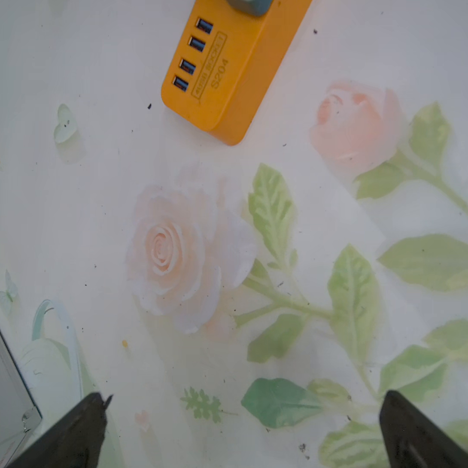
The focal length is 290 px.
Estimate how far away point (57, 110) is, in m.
0.28
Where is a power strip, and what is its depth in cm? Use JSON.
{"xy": [233, 46], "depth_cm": 15.7}
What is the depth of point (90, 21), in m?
0.25
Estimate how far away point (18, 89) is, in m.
0.31
